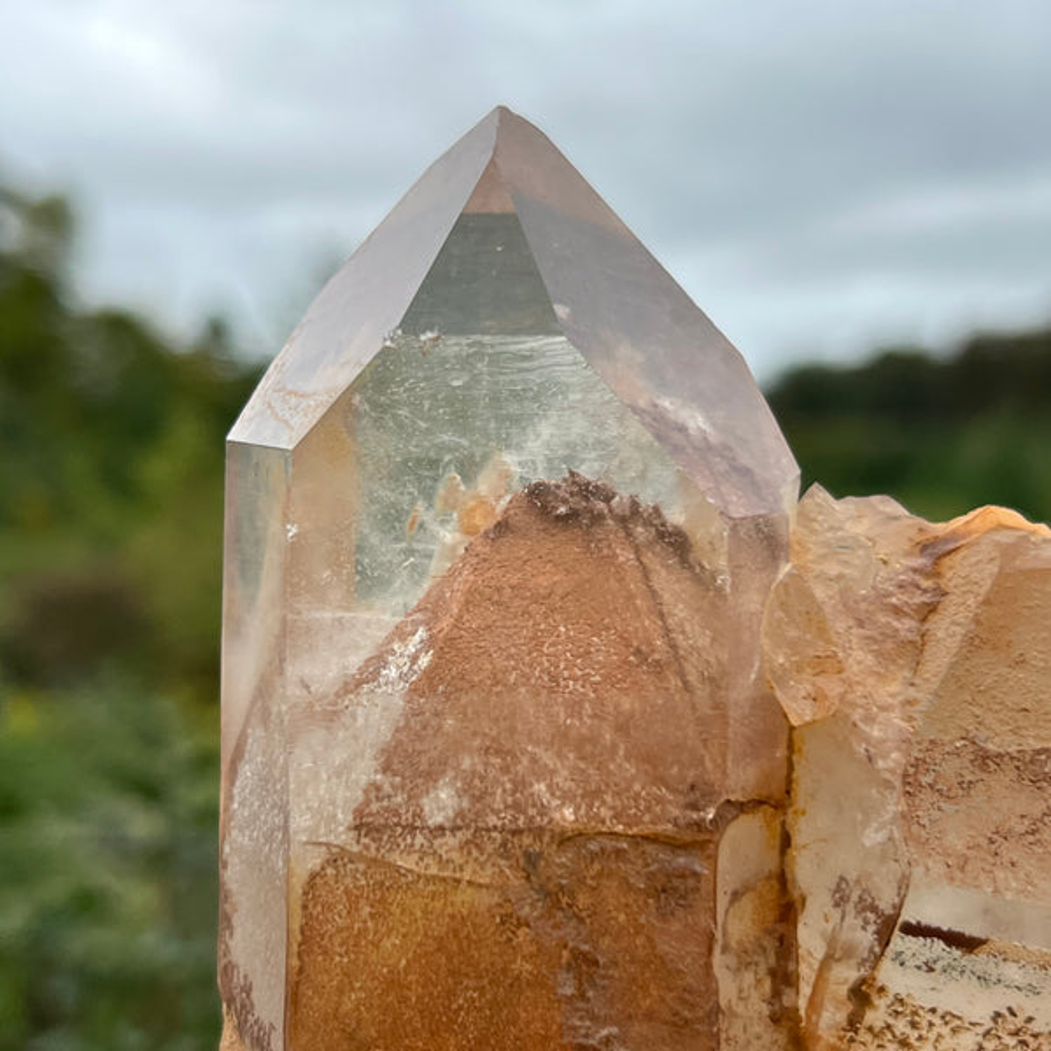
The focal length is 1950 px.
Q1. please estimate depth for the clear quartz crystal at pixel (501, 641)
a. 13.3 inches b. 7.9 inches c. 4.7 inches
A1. c

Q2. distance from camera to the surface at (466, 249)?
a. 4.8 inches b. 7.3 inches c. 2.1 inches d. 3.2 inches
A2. a

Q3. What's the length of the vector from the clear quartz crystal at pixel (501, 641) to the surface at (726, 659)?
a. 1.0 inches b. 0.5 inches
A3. b

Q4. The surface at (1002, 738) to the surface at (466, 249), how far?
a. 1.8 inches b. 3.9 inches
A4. a

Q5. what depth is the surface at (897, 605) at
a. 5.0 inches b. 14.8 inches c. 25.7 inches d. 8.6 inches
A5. a

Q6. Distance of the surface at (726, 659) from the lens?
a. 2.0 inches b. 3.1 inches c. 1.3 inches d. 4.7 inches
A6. d

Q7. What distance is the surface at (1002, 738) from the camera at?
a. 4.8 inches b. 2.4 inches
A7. a

